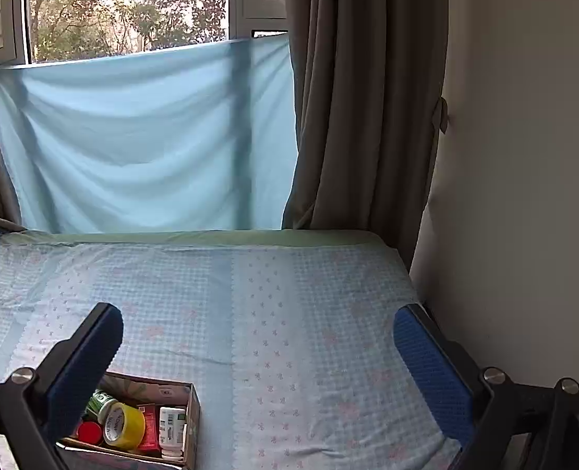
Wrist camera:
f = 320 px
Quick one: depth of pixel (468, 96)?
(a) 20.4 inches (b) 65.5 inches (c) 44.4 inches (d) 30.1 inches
d

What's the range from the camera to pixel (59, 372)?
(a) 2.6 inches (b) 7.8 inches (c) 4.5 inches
a

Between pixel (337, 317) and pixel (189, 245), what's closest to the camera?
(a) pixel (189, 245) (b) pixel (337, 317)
b

